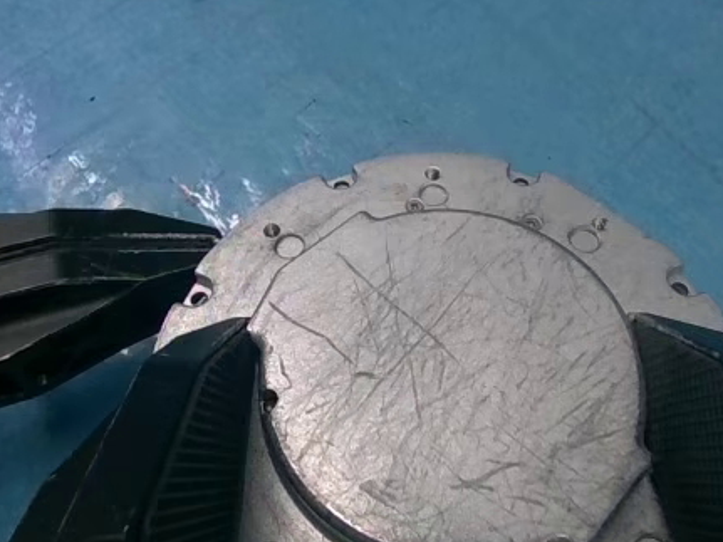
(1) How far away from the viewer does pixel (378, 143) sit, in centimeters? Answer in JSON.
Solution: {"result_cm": 17.9}
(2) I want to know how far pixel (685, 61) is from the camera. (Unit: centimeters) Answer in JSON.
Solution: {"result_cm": 18.5}
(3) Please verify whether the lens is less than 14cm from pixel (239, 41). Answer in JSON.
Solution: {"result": false}
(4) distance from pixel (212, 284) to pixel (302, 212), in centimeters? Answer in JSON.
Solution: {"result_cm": 2.0}
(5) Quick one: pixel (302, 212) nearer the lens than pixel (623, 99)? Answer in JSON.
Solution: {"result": true}
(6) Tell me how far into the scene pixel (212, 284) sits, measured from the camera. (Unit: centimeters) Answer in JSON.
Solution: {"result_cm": 10.8}
